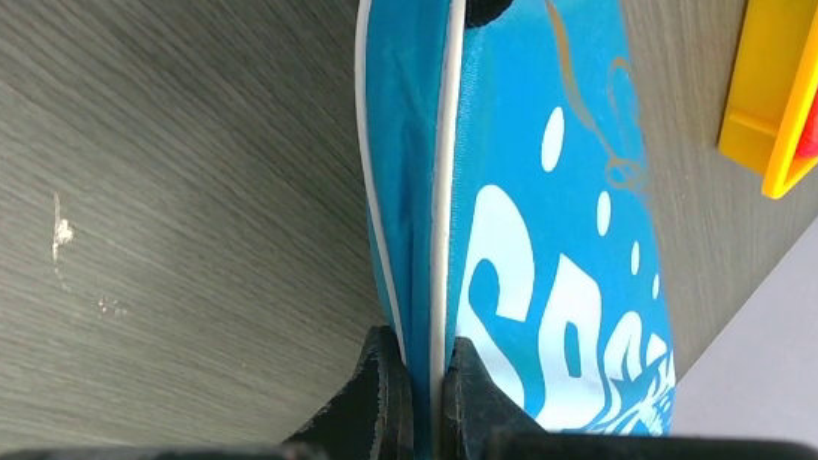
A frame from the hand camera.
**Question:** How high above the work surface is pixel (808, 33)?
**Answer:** Its height is 5.2 cm.

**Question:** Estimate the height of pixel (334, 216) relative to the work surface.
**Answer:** It's 0.0 cm up.

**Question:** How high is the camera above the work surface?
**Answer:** It's 19.4 cm up.

